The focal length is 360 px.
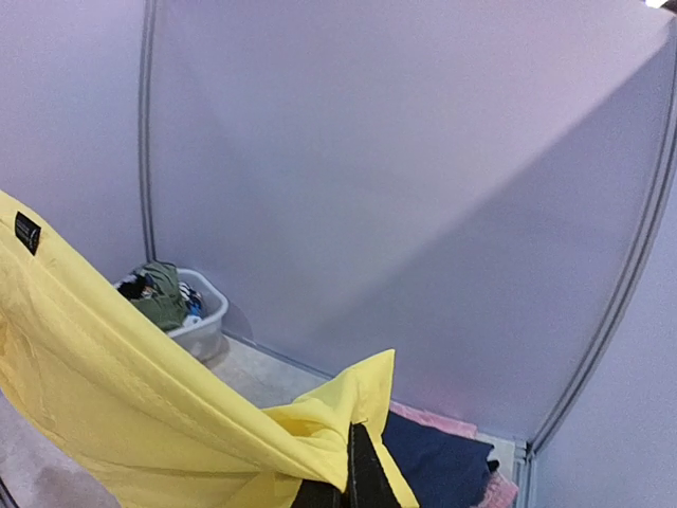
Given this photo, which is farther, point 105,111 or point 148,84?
point 148,84

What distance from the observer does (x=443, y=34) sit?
52.1cm

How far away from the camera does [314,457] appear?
0.236 feet

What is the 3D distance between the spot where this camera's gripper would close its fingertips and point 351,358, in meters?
0.767

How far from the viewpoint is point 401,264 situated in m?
0.700

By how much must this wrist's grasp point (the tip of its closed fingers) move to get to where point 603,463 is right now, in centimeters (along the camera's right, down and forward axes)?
(38.7, 25.8, 27.7)

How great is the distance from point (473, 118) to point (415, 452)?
620 mm

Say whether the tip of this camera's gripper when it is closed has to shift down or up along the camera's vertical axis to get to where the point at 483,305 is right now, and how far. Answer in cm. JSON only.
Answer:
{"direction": "down", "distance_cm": 4.8}

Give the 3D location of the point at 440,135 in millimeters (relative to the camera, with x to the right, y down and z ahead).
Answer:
(174, -202, 588)

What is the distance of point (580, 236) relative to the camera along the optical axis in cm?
53.3

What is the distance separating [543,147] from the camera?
517 mm

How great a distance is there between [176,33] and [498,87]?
77.9 cm

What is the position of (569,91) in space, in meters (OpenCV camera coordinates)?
(0.373, -0.262, 0.465)

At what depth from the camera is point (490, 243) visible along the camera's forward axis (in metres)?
0.611

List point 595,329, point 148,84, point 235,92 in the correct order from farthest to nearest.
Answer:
point 148,84 > point 235,92 > point 595,329

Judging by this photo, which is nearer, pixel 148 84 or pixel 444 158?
pixel 444 158

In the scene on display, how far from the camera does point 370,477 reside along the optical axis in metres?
0.065

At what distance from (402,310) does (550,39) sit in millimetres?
587

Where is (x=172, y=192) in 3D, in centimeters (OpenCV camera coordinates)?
(-46.4, -16.8, 92.0)

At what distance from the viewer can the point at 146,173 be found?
36.78 inches

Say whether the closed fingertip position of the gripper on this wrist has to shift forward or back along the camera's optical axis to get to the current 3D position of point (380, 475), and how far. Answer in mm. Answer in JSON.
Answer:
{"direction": "back", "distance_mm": 28}

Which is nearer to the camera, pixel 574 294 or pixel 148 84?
pixel 574 294

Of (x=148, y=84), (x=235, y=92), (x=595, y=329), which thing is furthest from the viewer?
(x=148, y=84)

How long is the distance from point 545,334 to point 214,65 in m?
0.923

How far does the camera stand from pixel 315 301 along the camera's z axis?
0.823m

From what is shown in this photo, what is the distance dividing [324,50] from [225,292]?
0.660m

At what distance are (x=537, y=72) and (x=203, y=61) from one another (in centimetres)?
71.8
